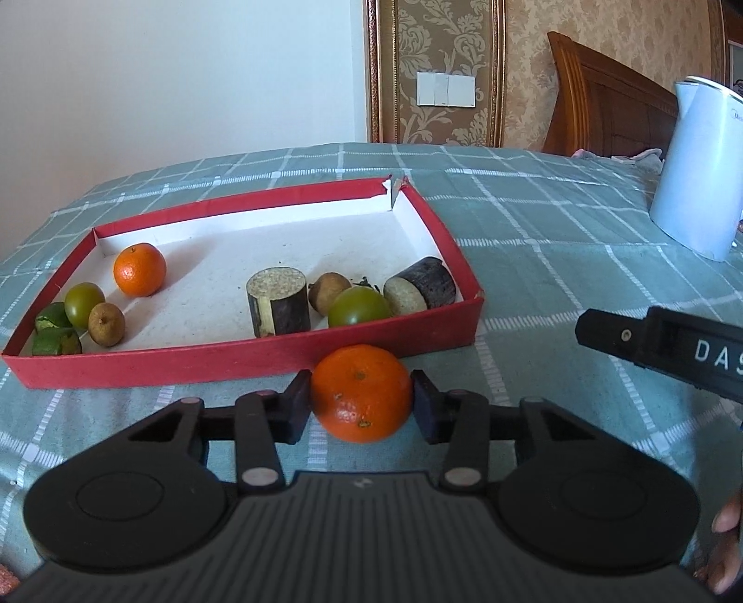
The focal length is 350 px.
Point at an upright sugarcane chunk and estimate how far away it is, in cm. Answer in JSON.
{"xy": [277, 302], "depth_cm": 17.3}
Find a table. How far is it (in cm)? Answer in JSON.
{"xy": [557, 260], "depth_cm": 26.4}
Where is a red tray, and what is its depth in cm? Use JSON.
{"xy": [242, 360], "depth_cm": 15.7}
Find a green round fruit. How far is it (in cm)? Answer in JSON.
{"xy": [84, 305], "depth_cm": 18.5}
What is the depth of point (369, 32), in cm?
61.5
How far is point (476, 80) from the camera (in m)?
0.758
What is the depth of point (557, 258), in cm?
26.7
